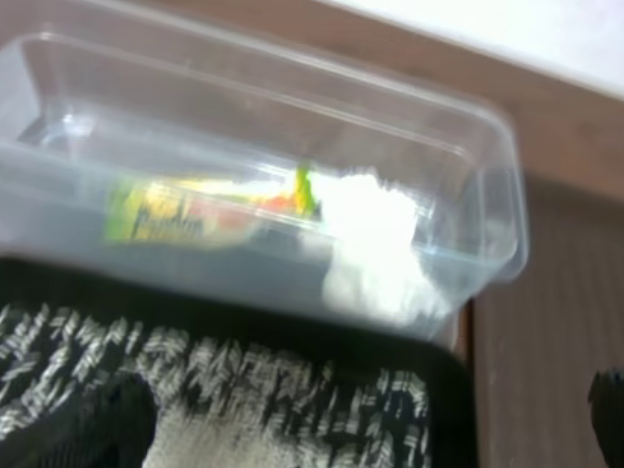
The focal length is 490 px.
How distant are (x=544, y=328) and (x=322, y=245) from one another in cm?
18.8

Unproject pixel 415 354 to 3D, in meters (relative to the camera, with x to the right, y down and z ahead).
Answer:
(0.061, 0.070, 0.285)

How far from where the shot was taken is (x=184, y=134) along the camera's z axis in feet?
1.25

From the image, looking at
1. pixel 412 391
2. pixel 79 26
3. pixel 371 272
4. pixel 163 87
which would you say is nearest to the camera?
pixel 371 272

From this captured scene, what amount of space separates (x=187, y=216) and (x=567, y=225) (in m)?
0.32

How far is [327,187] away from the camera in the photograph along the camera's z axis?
349 millimetres

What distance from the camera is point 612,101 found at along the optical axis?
57.1 cm

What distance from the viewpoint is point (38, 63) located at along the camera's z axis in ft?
1.10

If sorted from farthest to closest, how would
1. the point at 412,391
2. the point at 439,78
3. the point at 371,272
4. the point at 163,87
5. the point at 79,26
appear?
the point at 439,78 > the point at 163,87 > the point at 79,26 > the point at 412,391 > the point at 371,272

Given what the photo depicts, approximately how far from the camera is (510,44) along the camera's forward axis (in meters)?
0.57

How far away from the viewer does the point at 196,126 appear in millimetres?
377

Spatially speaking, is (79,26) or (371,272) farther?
(79,26)

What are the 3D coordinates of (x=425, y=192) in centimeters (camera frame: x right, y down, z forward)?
(8.7, -3.2, 36.8)

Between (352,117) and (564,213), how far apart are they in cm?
22.4

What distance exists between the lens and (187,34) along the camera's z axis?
0.31 m

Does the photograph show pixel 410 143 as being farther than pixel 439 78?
No

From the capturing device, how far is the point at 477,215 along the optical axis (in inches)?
12.03

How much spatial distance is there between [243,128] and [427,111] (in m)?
0.14

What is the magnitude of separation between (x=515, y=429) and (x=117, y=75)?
34.7 cm

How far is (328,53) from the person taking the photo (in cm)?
51.2

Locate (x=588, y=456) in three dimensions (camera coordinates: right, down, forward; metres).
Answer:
(0.170, 0.138, 0.288)

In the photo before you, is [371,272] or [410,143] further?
[410,143]

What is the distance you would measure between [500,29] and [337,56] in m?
0.21
